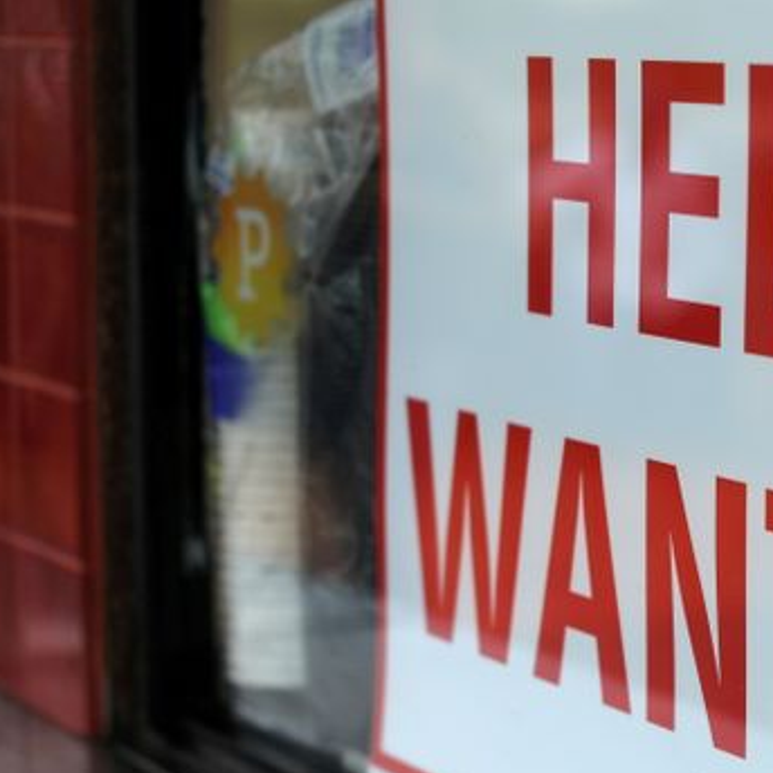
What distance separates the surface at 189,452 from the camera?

1.68 meters or so.

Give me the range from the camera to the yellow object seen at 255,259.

1.61 meters or so.

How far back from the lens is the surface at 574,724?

Maybe 1.41 meters.

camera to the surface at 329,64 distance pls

Roughly 1.54 meters.

